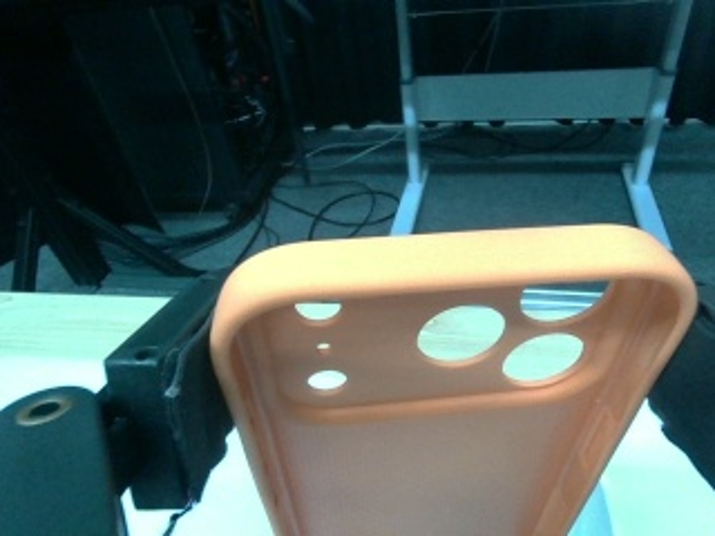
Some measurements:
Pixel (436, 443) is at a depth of 9.2 cm.
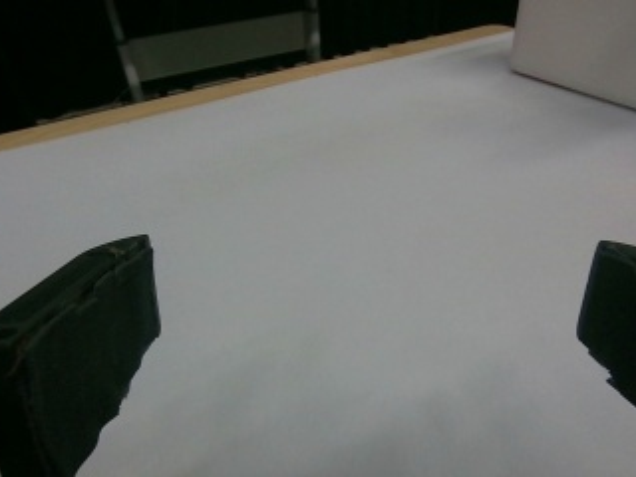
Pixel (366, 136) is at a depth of 35.2 cm.
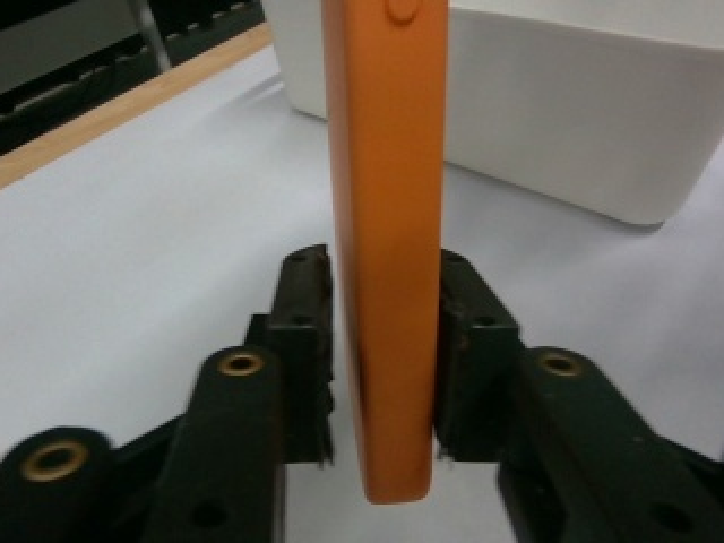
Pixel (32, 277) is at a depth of 27.3 cm.
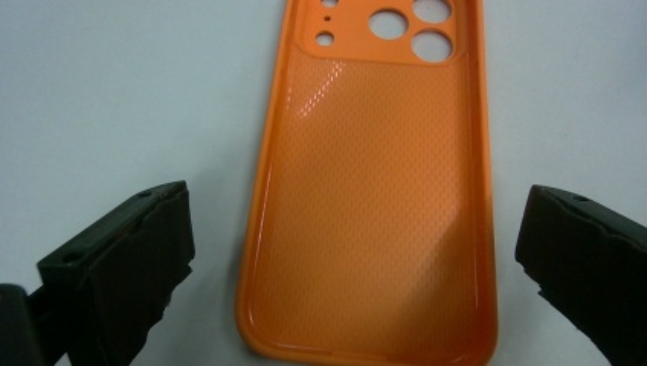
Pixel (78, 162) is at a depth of 12.3 cm.
